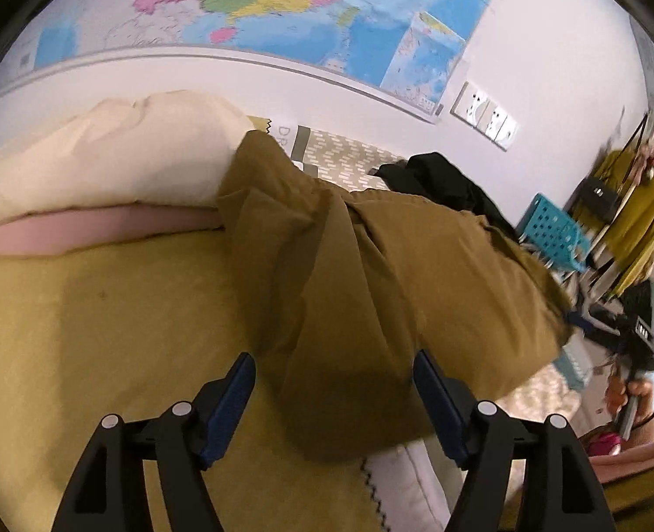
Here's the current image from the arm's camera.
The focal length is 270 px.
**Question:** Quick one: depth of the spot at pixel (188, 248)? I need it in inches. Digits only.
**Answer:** 7.7

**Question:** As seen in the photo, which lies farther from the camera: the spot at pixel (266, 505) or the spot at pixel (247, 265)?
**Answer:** spot at pixel (247, 265)

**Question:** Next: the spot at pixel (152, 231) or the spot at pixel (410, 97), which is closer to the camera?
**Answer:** spot at pixel (152, 231)

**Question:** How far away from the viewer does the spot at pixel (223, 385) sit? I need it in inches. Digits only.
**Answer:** 3.3

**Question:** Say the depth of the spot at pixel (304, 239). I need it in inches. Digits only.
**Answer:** 7.2

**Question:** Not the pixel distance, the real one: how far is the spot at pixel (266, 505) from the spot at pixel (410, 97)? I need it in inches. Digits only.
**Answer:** 22.7

